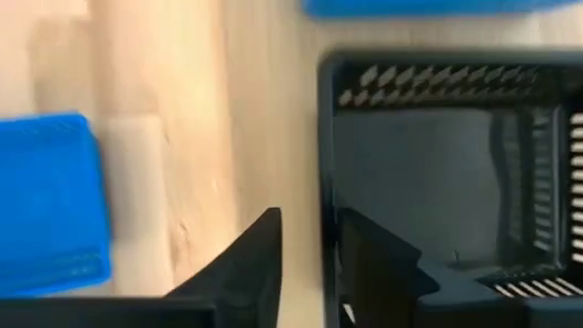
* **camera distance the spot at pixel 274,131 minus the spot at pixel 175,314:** 0.275 m
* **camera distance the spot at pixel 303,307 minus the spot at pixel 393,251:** 0.245 m
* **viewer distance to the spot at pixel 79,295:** 0.283 m
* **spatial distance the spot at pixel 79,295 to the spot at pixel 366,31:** 0.328 m
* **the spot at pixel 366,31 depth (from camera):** 0.323 m
